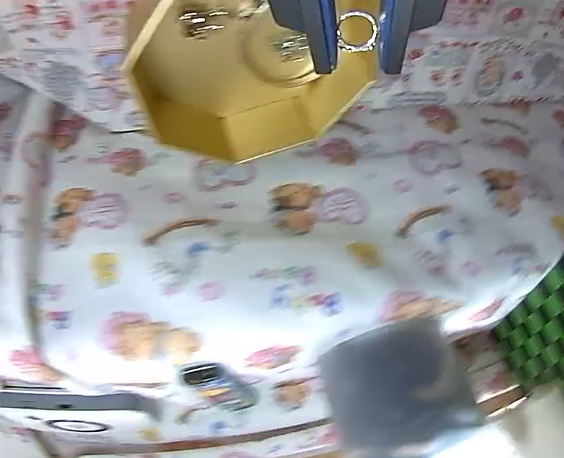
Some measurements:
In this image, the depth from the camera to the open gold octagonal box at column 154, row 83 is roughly 20.7 centimetres.
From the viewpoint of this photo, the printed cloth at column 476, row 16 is 21.0 centimetres away.
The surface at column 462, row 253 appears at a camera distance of 20.7 centimetres.
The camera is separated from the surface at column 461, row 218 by 22.1 centimetres.
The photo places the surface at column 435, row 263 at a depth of 20.4 centimetres.
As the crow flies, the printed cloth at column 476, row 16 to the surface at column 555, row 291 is 18.2 centimetres.
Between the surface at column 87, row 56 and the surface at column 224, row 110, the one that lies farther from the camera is the surface at column 224, row 110.
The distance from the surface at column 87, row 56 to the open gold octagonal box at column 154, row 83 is 4.6 centimetres.
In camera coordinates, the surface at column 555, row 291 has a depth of 21.0 centimetres.
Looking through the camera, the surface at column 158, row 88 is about 21.0 centimetres away.
